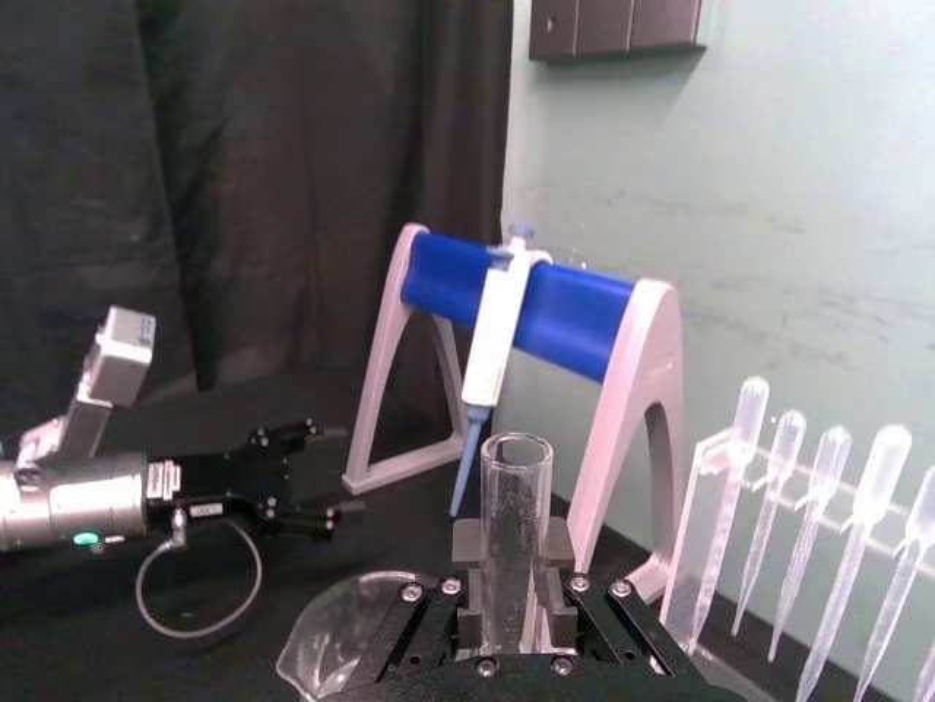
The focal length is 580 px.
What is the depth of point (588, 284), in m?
0.403
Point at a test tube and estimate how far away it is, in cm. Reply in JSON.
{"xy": [517, 459], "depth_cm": 14.3}
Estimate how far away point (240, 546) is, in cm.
52.5
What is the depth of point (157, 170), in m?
0.695
